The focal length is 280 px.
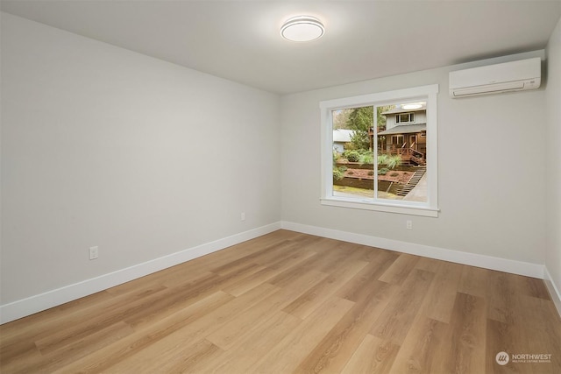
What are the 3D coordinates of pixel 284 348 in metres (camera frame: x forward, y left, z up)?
(1.89, -0.03, -1.11)

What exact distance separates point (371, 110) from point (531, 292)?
112 inches

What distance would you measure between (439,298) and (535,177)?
1712 millimetres

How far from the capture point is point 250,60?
3.20m

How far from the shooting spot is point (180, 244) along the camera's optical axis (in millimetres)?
3482

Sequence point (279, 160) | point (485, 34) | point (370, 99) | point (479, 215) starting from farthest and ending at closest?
point (279, 160), point (370, 99), point (479, 215), point (485, 34)

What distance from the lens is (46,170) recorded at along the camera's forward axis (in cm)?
240

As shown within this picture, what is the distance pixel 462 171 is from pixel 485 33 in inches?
58.7

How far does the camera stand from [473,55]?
9.93 feet

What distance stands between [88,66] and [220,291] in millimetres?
2496

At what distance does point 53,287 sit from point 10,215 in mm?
722

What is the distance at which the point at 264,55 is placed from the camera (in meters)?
3.03

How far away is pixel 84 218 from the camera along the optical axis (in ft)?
8.64

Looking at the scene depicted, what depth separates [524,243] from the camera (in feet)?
9.88

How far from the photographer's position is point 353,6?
2.06m

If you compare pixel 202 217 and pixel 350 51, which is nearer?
pixel 350 51

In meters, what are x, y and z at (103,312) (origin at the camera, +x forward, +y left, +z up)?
(2.37, 1.52, -1.08)

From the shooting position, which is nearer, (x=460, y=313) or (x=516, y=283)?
(x=460, y=313)

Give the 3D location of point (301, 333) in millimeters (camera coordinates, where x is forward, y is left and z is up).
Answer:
(2059, -154, -1092)

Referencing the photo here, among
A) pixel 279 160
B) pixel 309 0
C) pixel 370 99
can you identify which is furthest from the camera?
pixel 279 160

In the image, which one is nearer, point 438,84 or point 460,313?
point 460,313

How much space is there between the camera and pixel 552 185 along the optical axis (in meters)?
2.55

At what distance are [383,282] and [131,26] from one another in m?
3.39
